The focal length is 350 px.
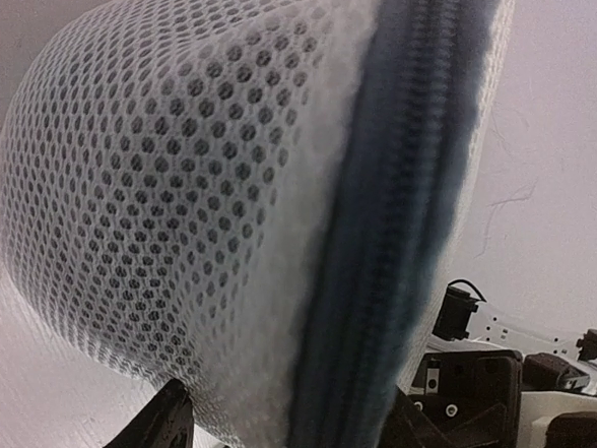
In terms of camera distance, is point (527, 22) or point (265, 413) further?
point (527, 22)

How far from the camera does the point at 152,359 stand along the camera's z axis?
0.09 metres

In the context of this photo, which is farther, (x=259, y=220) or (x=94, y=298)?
(x=94, y=298)

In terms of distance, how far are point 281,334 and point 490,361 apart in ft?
0.47

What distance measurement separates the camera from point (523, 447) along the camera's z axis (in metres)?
0.12

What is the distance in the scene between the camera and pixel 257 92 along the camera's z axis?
2.45 inches

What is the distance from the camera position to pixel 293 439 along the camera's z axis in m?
0.07

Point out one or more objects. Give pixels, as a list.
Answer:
- blue-grey zipper band [395, 235]

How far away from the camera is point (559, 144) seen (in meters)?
0.53

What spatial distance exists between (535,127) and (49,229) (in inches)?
28.56

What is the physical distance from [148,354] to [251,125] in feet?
0.23

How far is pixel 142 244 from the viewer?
3.05 inches

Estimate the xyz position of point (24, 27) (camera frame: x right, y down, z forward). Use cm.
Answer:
(-10.7, -7.7, 9.1)

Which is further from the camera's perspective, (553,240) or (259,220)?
(553,240)

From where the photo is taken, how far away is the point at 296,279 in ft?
0.21

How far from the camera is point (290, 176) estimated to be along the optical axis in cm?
6.2

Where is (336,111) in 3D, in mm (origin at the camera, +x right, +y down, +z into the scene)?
(7, -19, 57)

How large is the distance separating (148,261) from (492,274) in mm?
765
